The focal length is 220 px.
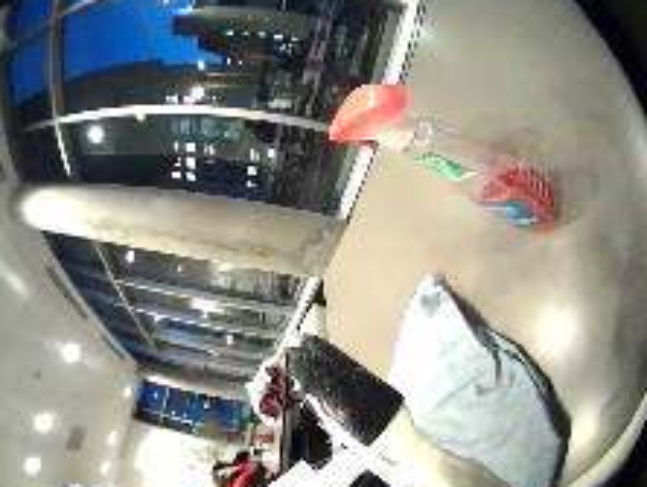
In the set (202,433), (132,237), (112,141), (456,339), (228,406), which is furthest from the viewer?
(228,406)

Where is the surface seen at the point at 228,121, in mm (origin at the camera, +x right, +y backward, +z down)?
(-1064, -2332, -1518)

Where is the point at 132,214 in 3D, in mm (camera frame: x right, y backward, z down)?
(-1575, -1416, -294)

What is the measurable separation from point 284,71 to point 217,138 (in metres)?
1.14

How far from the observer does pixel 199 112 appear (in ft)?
5.09

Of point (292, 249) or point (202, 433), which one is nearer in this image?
point (292, 249)

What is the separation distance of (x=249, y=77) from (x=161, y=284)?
11.093 feet

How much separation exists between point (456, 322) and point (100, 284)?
5.17m

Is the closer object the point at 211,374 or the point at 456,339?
the point at 456,339

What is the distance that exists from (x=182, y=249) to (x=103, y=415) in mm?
5439

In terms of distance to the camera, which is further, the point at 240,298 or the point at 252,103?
the point at 240,298

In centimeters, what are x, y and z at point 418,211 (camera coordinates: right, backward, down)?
(21.9, -50.5, -7.5)

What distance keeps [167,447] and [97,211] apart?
650.3 centimetres

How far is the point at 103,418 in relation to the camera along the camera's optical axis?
2380 mm

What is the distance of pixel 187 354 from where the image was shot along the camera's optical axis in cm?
458.5

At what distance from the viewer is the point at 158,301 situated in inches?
134.67

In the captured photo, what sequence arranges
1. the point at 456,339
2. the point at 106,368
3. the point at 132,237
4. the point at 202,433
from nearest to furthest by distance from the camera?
the point at 456,339 < the point at 132,237 < the point at 106,368 < the point at 202,433

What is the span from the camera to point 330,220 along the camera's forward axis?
6.550ft

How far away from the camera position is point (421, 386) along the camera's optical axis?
0.30 metres

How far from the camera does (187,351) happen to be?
4632mm

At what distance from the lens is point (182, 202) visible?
62.21 inches

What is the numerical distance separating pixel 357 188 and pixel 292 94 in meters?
1.37

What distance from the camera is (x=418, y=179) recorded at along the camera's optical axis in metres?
0.52
